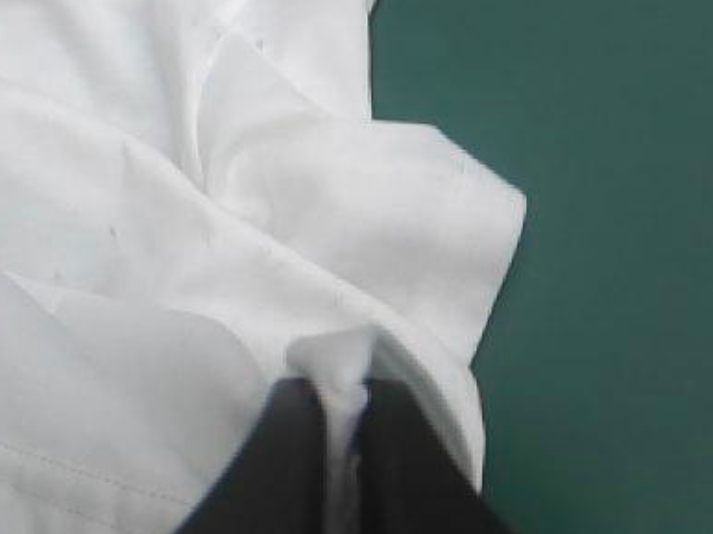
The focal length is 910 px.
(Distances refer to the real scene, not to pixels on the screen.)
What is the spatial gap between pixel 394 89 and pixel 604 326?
0.106 metres

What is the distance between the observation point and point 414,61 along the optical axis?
31.9 centimetres

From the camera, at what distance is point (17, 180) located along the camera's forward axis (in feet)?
1.000

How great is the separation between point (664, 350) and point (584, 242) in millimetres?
40

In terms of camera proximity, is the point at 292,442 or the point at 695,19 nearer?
the point at 292,442

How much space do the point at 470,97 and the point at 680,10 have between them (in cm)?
7.7

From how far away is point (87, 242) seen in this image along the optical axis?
0.295 metres

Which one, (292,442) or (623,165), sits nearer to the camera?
(292,442)

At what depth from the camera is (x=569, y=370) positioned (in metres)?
0.288

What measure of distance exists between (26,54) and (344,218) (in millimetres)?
140

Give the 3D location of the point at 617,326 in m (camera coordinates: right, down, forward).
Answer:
(0.081, 0.018, 0.289)

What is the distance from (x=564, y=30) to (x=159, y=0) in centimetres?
14.4

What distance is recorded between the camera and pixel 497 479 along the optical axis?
284 millimetres

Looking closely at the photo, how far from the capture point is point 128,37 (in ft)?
1.072

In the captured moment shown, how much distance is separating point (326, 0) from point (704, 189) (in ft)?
0.467

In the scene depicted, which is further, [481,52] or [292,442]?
[481,52]

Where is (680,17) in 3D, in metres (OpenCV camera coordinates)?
(0.110, -0.085, 0.310)

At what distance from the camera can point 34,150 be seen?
1.010 ft

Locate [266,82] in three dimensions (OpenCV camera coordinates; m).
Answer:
(-0.031, -0.063, 0.309)

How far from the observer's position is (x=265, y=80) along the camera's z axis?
1.015ft

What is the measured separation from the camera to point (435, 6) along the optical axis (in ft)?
1.058
